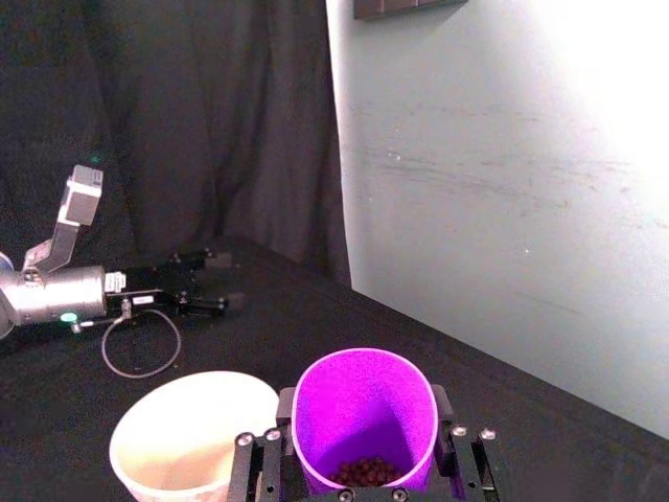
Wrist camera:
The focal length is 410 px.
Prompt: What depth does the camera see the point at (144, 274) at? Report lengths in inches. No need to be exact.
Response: Maybe 19in.

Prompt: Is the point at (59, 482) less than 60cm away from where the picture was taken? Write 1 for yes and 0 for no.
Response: 1

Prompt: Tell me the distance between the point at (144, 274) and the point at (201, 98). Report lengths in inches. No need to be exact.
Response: ~21in

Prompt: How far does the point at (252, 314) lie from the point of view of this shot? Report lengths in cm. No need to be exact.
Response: About 65cm from the camera.

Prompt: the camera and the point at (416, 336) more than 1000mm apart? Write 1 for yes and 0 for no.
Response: 0

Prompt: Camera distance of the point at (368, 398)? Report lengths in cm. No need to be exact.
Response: Around 17cm.

